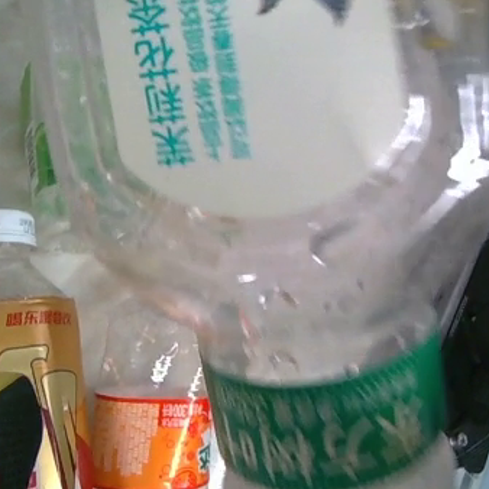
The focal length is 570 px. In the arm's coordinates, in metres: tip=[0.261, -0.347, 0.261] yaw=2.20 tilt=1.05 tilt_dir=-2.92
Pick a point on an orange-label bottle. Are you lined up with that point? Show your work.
Orange-label bottle: at (28, 337)
Going straight down, the gripper lands at: (60, 446)
Error right in the image ≈ -0.021 m
Error up in the image ≈ 0.040 m
Image right, in the arm's axes = (cos(yaw), sin(yaw)) = (cos(2.20), sin(2.20)) = (-0.589, 0.808)
Image up, in the arm's axes = (-sin(yaw), cos(yaw)) = (-0.808, -0.589)
Move = error right · image right + error up · image up = -0.021 · (-0.589, 0.808) + 0.040 · (-0.808, -0.589) = (-0.020, -0.041) m
Target = tip + move = (0.261, -0.347) + (-0.020, -0.041) = (0.241, -0.388) m
Distance to move = √((-0.020)² + (-0.041)²) = 0.046 m
Lined up (within 0.02 m)? 0.046 ≥ 0.02, so no
